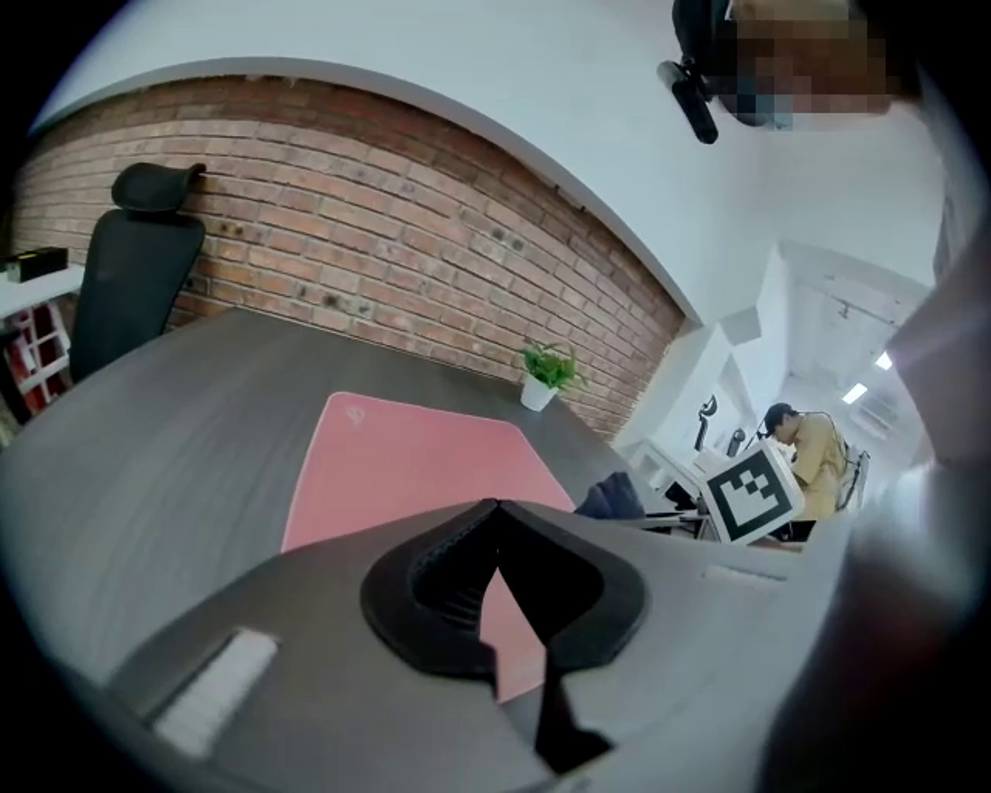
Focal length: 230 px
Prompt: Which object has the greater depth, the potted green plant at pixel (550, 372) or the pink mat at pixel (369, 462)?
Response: The potted green plant.

